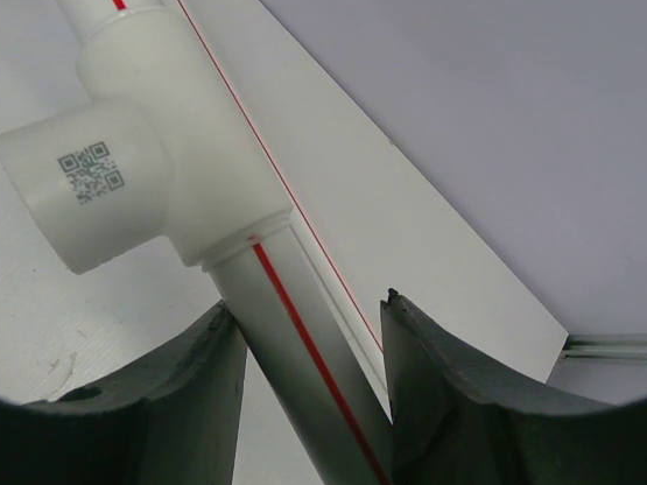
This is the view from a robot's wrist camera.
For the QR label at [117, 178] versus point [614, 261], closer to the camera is the QR label at [117, 178].
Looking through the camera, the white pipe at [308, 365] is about 4.7 inches away.
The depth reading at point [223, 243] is 4.5 inches.
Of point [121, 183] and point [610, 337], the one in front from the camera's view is point [121, 183].
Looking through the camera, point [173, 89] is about 4.4 inches away.
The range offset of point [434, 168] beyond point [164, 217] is 20.3 inches.
